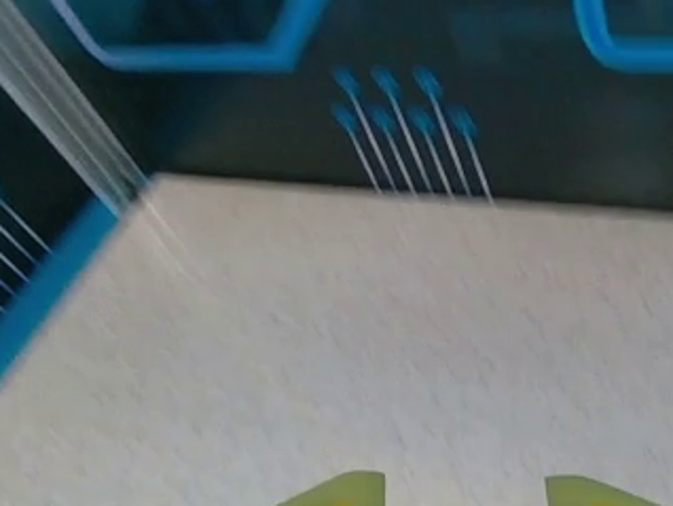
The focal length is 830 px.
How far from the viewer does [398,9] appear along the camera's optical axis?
57.6 cm

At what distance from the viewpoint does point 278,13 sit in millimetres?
636

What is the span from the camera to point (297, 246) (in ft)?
2.439

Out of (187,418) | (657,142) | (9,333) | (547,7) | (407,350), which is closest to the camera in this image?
(547,7)

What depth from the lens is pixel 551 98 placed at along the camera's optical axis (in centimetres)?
57.3

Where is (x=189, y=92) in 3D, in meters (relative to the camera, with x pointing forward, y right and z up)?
(0.768, -0.130, 0.146)

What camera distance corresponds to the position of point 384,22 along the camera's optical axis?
0.592m

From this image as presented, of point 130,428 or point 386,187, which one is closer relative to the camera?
point 130,428

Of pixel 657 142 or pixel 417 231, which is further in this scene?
pixel 417 231

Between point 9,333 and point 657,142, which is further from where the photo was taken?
point 9,333

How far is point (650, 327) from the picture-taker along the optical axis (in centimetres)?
55.1

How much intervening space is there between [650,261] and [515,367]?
12.8 cm

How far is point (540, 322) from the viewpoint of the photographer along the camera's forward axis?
1.933 feet

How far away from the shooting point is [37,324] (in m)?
0.826

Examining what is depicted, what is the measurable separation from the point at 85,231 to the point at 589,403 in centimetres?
59.2

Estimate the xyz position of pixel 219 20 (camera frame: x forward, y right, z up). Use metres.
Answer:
(0.672, -0.092, 0.186)

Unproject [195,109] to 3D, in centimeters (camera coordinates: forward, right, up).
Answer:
(78.4, -12.7, 13.3)

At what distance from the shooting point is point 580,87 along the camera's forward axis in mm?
553

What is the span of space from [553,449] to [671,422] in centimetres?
7.7

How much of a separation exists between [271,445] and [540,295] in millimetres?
224

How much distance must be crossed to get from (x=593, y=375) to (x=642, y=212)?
0.148 meters

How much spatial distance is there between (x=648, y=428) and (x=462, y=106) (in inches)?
10.64

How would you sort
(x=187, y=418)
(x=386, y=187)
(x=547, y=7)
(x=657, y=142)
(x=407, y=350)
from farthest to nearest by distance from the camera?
(x=386, y=187)
(x=187, y=418)
(x=407, y=350)
(x=657, y=142)
(x=547, y=7)
